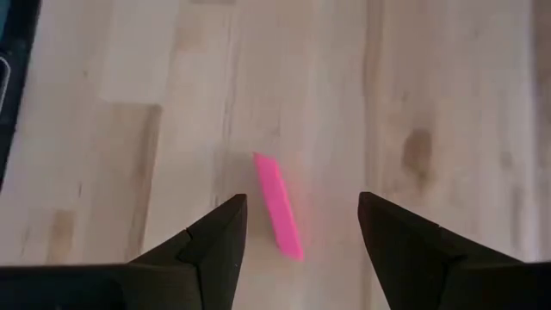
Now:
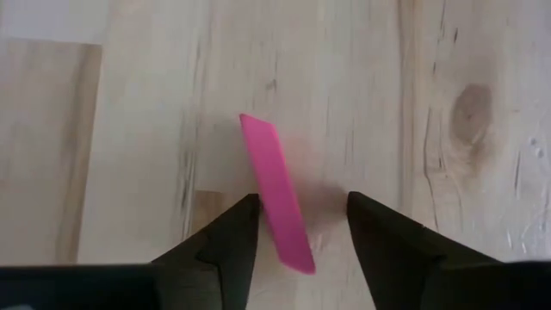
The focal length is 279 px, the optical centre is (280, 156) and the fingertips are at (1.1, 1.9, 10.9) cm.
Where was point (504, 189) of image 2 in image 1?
[443, 204]
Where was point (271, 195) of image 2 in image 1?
[275, 211]
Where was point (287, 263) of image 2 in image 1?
[285, 254]
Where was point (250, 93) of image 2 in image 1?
[261, 137]
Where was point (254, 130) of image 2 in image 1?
[263, 165]
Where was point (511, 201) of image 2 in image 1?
[450, 210]
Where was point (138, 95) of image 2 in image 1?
[184, 140]
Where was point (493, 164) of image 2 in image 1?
[434, 186]
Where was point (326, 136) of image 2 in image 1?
[314, 168]
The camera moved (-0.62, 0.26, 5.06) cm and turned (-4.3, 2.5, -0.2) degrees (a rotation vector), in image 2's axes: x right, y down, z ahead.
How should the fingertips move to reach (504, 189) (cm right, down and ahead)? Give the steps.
Match in image 1: (443, 204)
Lens distortion: small
With the camera's turn undone = (443, 204) rotated by (4.3, -2.5, 0.2) degrees = (425, 182)
Disparity in x = 425 − 504 = -79 px
Pixels from centre = 425 − 280 = 145 px
Depth = (focal length × move right − pixels from centre × move ahead) ÷ disparity = (279 × (-0.62) − 145 × 5.06) ÷ (-79) = (-172.98 − 733.7) ÷ (-79) = -906.68 ÷ (-79) = 11.5 cm
Right of the camera ≈ 9.4 cm
Down from the camera ≈ 1.4 cm
Offset = (right, down, depth) − fingertips = (9.4, 1.4, 11.5) − (1.1, 1.9, 10.9) = (8.3, -0.5, 0.6) cm
Between the fingers? no
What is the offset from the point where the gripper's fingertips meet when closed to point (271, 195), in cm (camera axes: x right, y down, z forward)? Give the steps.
Match in image 1: (275, 211)
Lens distortion: small
With the camera's turn undone = (275, 211) rotated by (4.3, -2.5, 0.2) degrees = (263, 190)
Disparity in x = 263 − 271 = -8 px, too small to triangulate
Depth by eye ≈ 9.1 cm
Right of the camera = (x − centre x) × depth ÷ focal length = (271 − 280) × 9.1 ÷ 279 = -0.3 cm
Down from the camera = (y − centre y) × depth ÷ focal length = (195 − 156) × 9.1 ÷ 279 = 1.3 cm
Offset = (right, down, depth) − fingertips = (-0.3, 1.3, 9.1) − (1.1, 1.9, 10.9) = (-1.4, -0.6, -1.8) cm
Between the fingers? maybe
